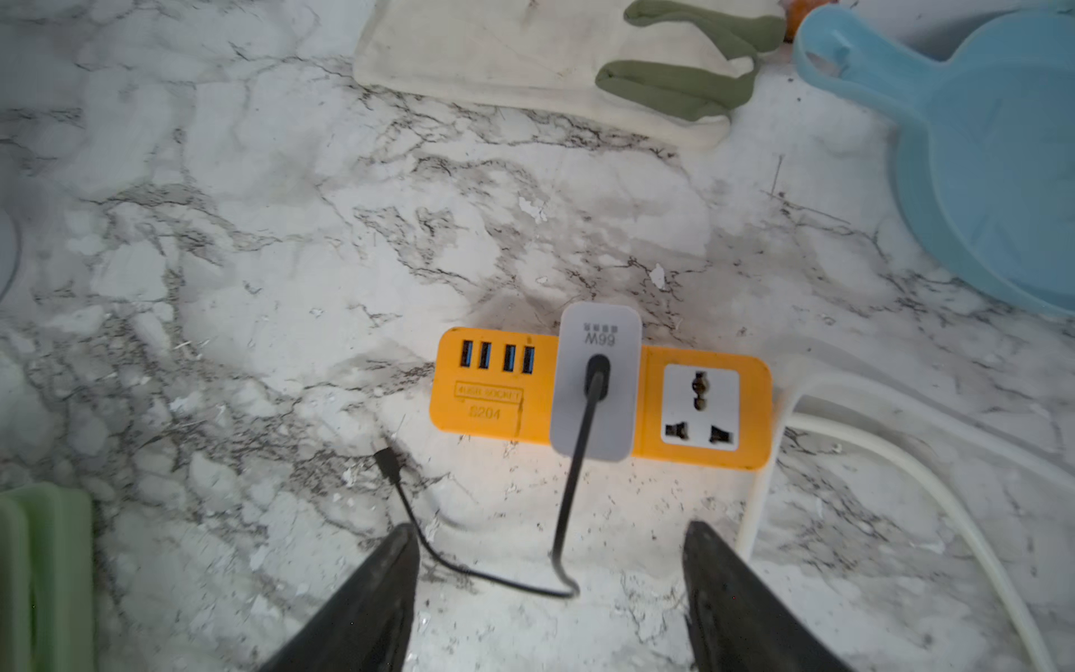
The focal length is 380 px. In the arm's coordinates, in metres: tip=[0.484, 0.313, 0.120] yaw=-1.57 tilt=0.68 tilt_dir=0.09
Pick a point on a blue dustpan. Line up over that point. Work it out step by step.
Blue dustpan: pixel (983, 110)
Going straight down, the gripper lands at: (556, 481)
Error right in the image ~ 0.231 m
Error up in the image ~ 0.183 m
Image right, in the arm's axes = (cos(yaw), sin(yaw)) = (cos(-1.57), sin(-1.57)) = (0.001, -1.000)
Image up, in the arm's axes = (-sin(yaw), cos(yaw)) = (1.000, 0.001)
Move = error right * image right + error up * image up = 0.231 * (0.001, -1.000) + 0.183 * (1.000, 0.001) = (0.183, -0.231) m
Target = tip + move = (0.484, 0.313) + (0.183, -0.231) = (0.667, 0.082) m
Distance to move = sqrt(0.183**2 + (-0.231)**2) = 0.295 m
Already lined up (within 0.02 m)? 0.295 >= 0.02, so no
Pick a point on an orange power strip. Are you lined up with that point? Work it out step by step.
Orange power strip: pixel (494, 374)
Going straight down, the gripper lands at: (556, 481)
Error right in the image ~ -0.029 m
Error up in the image ~ 0.050 m
Image right, in the arm's axes = (cos(yaw), sin(yaw)) = (cos(-1.57), sin(-1.57)) = (0.001, -1.000)
Image up, in the arm's axes = (-sin(yaw), cos(yaw)) = (1.000, 0.001)
Move = error right * image right + error up * image up = -0.029 * (0.001, -1.000) + 0.050 * (1.000, 0.001) = (0.050, 0.029) m
Target = tip + move = (0.484, 0.313) + (0.050, 0.029) = (0.534, 0.342) m
Distance to move = sqrt(0.050**2 + 0.029**2) = 0.058 m
Lined up (within 0.02 m)? 0.058 >= 0.02, so no
